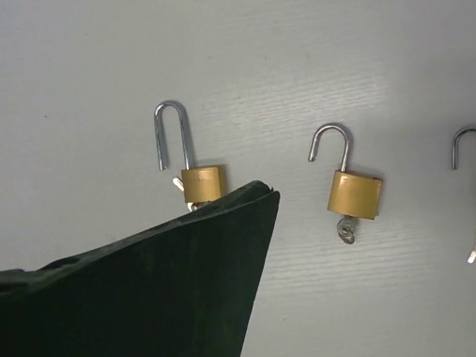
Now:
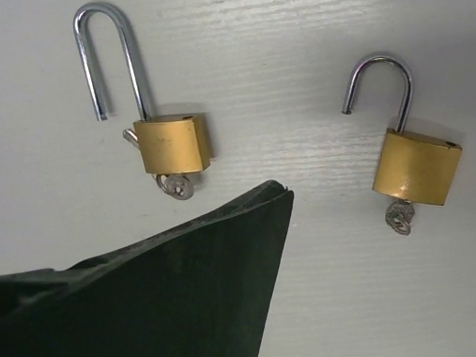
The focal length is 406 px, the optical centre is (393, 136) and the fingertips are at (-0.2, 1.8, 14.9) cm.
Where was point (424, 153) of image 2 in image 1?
[359, 182]
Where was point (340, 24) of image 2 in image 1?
[306, 108]
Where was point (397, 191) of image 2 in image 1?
[343, 209]
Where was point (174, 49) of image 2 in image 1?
[209, 126]
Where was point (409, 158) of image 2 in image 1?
[350, 186]
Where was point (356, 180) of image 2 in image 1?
[316, 204]
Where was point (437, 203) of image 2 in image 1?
[369, 218]
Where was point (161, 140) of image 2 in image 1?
[198, 179]
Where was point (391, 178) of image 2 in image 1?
[339, 201]
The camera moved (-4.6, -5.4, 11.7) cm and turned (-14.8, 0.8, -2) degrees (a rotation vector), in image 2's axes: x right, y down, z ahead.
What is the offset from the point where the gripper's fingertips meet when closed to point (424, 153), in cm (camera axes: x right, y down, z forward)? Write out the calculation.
Match in image 1: (359, 182)
Lens distortion: small
With the camera's turn undone = (359, 182) rotated by (14.8, -0.8, 2) degrees = (353, 75)
Parallax in y = 75 - 153 = -78 px
Pixels from centre = 75 - 136 = -61 px
Depth = (focal length · move down - pixels from centre · move ahead) / parallax = (406 · (-5.4) - (-61) · 11.7) / (-78) = (-2192.4 - (-713.7)) / (-78) = -1478.7 / (-78) = 19.0 cm
Right of the camera = (x - centre x) · depth / focal length = (424 - 393) · 19.0 / 406 = 1.5 cm
Down from the camera = (y - centre y) · depth / focal length = (153 - 136) · 19.0 / 406 = 0.8 cm
Offset = (right, down, depth) - fingertips = (1.5, 0.8, 19.0) - (-0.2, 1.8, 14.9) = (1.7, -1.0, 4.1) cm
Between the fingers? no
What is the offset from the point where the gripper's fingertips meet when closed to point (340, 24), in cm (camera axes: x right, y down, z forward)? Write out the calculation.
Match in image 1: (306, 108)
Lens distortion: small
With the camera's turn undone = (306, 108) rotated by (14.8, -0.8, 2) degrees = (298, -5)
Parallax in x = 298 - 340 = -42 px
Pixels from centre = 298 - 393 = -95 px
Depth = (focal length · move right - pixels from centre · move ahead) / parallax = (406 · (-4.6) - (-95) · 11.7) / (-42) = (-1867.6 - (-1111.5)) / (-42) = -756.1 / (-42) = 18.0 cm
Right of the camera = (x - centre x) · depth / focal length = (340 - 393) · 18.0 / 406 = -2.3 cm
Down from the camera = (y - centre y) · depth / focal length = (24 - 136) · 18.0 / 406 = -5.0 cm
Offset = (right, down, depth) - fingertips = (-2.3, -5.0, 18.0) - (-0.2, 1.8, 14.9) = (-2.1, -6.8, 3.1) cm
Between the fingers? no
